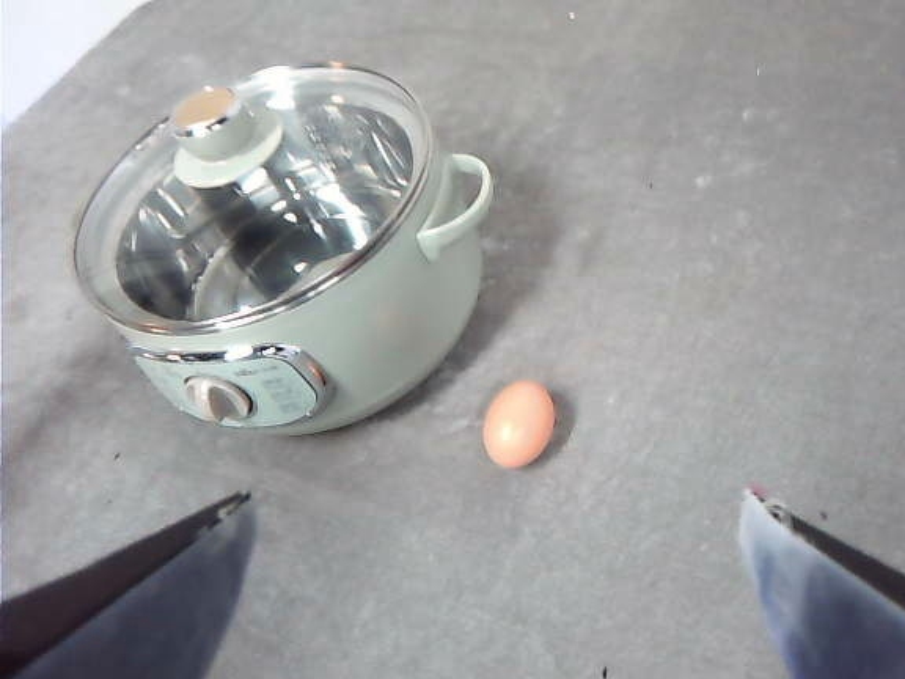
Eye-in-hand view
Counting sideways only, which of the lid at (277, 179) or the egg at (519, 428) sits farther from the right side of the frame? the lid
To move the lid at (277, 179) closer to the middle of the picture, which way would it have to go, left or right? right
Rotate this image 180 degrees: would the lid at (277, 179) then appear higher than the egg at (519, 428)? no
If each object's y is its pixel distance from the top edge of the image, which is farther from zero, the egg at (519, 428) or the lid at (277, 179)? the egg
